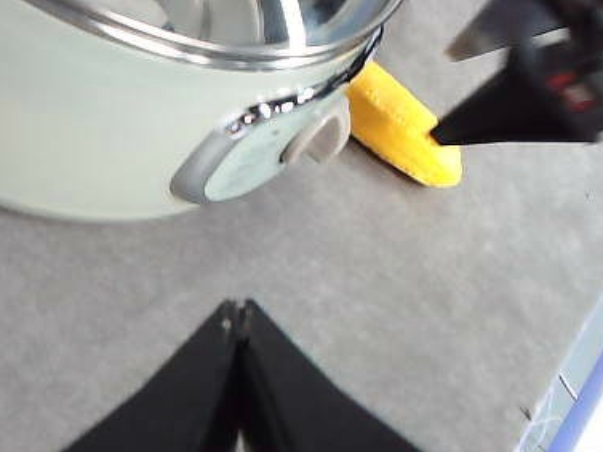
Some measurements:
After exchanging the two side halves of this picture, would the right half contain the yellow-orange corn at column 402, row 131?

no

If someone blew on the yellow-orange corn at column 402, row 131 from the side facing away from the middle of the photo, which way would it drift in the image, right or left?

left

